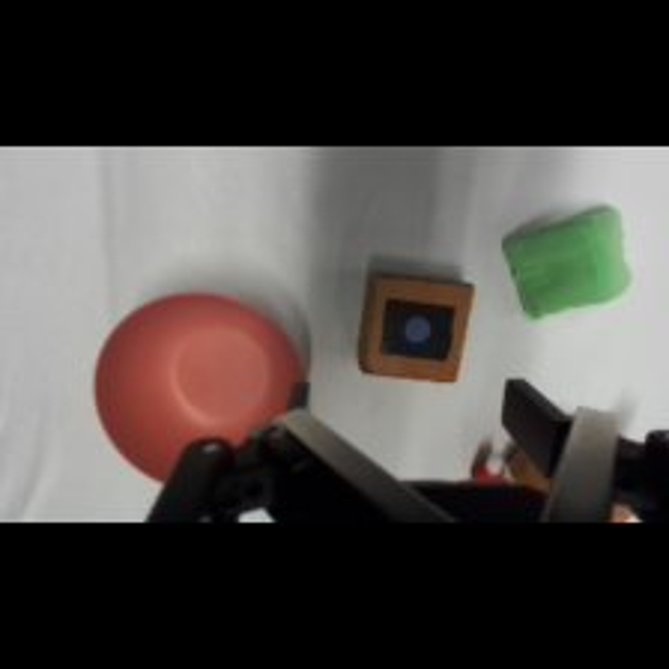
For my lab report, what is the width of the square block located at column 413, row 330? Approximately 9.0 centimeters.
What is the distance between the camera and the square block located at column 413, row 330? The depth is 31.1 centimeters.
